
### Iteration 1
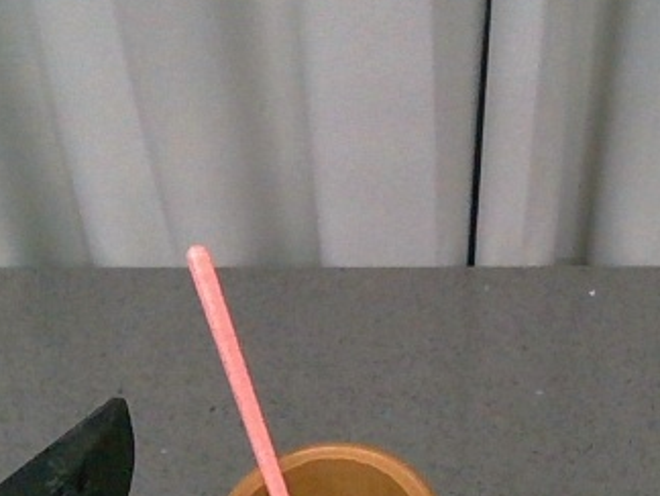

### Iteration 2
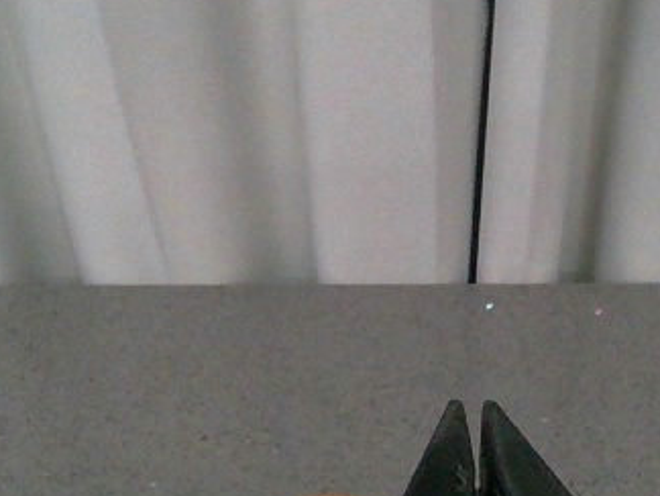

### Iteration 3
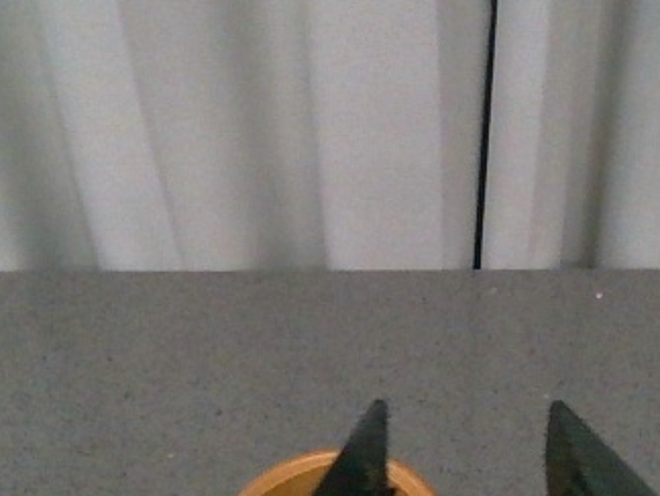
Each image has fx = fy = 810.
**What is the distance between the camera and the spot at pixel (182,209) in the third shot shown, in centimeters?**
From the lens, the spot at pixel (182,209) in the third shot shown is about 66.1 centimeters away.

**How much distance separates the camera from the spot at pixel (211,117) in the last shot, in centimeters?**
From the lens, the spot at pixel (211,117) in the last shot is about 63.3 centimeters away.

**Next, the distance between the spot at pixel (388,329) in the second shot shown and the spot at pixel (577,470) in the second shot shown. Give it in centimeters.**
In the real scene, the spot at pixel (388,329) in the second shot shown and the spot at pixel (577,470) in the second shot shown are separated by 18.0 centimeters, point to point.

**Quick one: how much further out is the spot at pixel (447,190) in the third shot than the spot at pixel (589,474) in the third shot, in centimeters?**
The range offset of the spot at pixel (447,190) in the third shot beyond the spot at pixel (589,474) in the third shot is 55.4 centimeters.

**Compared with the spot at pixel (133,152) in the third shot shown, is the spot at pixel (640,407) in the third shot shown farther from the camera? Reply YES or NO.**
NO

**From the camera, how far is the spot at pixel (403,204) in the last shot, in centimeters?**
The depth of the spot at pixel (403,204) in the last shot is 64.7 centimeters.

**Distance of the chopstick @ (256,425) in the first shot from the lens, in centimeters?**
The chopstick @ (256,425) in the first shot lies at roughly 30.5 centimeters from the camera.

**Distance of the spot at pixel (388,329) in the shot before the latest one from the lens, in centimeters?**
From where the picture was taken, the spot at pixel (388,329) in the shot before the latest one is about 60.2 centimeters away.

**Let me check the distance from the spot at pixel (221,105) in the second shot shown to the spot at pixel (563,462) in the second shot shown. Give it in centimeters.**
Measured point to point, the spot at pixel (221,105) in the second shot shown and the spot at pixel (563,462) in the second shot shown are 34.8 centimeters apart.

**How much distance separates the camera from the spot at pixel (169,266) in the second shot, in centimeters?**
The estimated depth of the spot at pixel (169,266) in the second shot from the camera is 66.1 centimeters.

